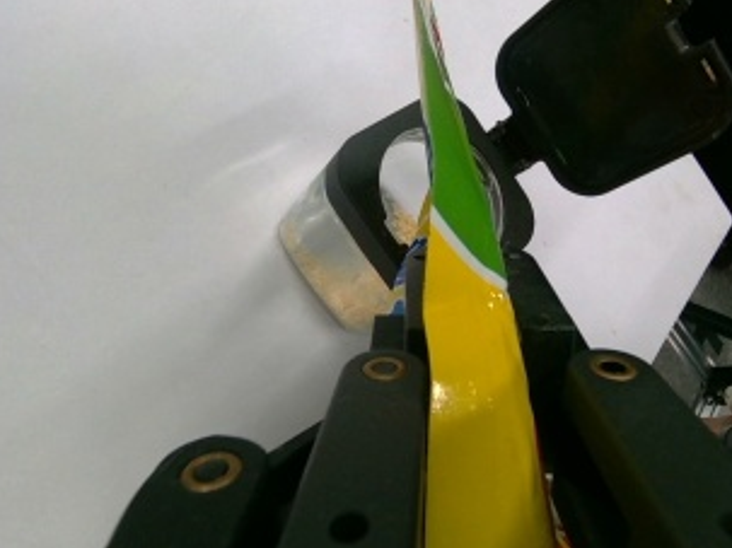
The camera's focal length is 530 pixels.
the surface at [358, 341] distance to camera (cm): 26
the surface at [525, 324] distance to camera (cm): 8
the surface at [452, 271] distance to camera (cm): 9
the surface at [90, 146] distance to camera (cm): 23
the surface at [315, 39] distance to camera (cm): 29
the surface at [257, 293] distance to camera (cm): 25
